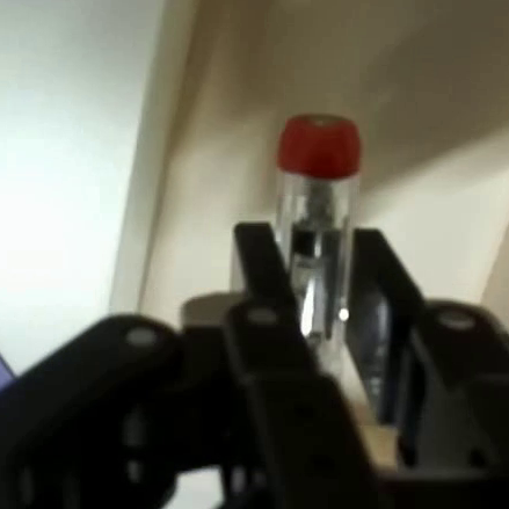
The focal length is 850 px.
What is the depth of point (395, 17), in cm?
18.5
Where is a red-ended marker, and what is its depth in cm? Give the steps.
Position in the image: (322, 137)
Endpoints: (276, 228), (350, 233)
Size in the image = sqrt((350 - 276)^2 + (233 - 228)^2) = 74 px
Real size ≈ 1.4 cm
Depth = focal length * real size / size in the image = 850 * 1.4 / 74 = 16.1 cm
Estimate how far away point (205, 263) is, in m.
0.204
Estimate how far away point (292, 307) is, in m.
0.134
